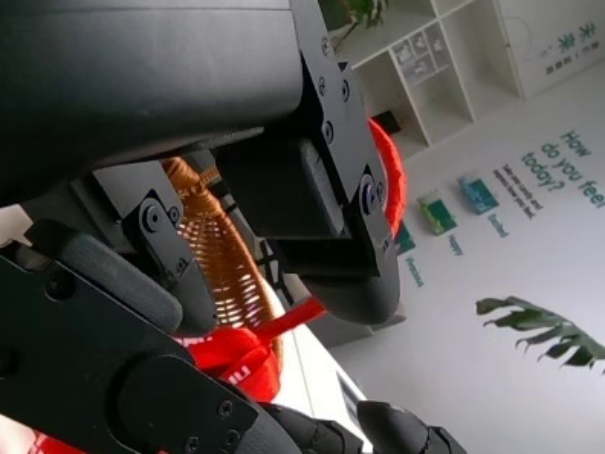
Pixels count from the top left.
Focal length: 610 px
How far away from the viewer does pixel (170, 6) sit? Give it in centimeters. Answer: ~7.4 centimeters.
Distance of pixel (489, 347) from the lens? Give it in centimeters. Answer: ~295.8 centimeters.
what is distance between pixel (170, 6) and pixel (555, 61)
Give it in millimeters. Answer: ~4390 millimeters.
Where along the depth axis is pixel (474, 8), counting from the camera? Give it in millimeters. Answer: ~3945 millimeters.
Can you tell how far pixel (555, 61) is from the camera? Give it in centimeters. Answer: ~400.8 centimeters.
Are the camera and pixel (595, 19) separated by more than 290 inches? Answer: No.
